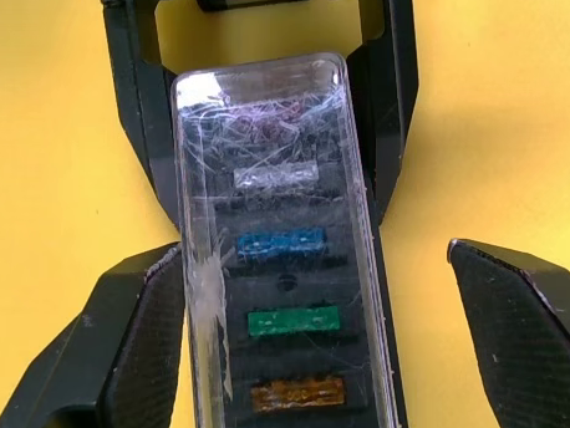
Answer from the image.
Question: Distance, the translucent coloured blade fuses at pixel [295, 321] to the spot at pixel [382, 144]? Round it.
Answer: 6 cm

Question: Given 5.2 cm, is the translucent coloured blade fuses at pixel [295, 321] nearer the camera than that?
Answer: nope

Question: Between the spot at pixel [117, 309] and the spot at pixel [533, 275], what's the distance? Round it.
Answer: 6 cm

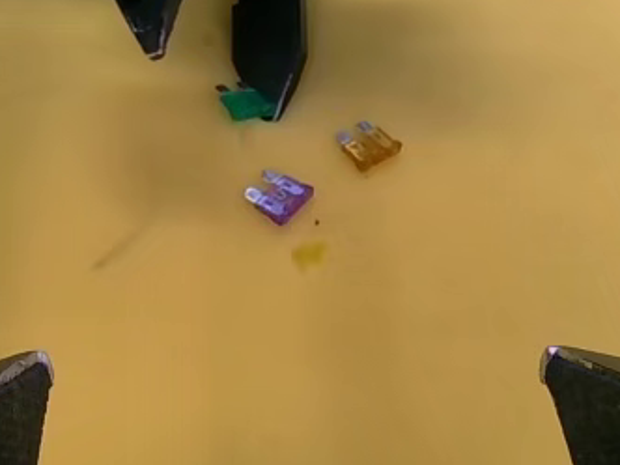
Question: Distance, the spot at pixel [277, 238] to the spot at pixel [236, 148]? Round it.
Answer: 4 cm

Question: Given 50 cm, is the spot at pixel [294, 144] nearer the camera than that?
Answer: yep

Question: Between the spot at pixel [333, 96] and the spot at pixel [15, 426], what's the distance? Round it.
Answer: 22 cm

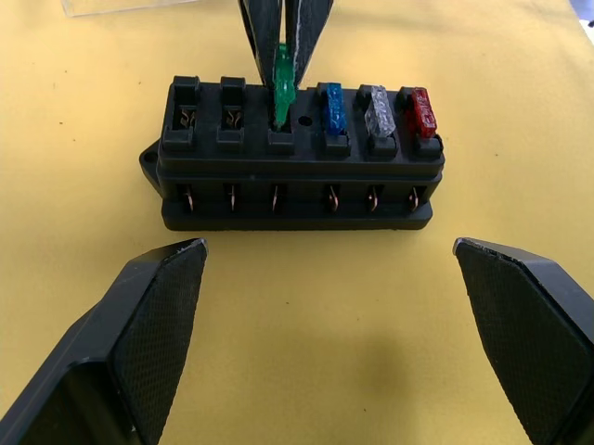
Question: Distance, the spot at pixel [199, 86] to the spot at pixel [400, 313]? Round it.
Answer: 10 cm

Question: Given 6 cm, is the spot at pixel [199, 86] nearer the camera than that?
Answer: nope

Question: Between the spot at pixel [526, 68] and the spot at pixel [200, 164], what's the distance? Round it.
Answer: 19 cm

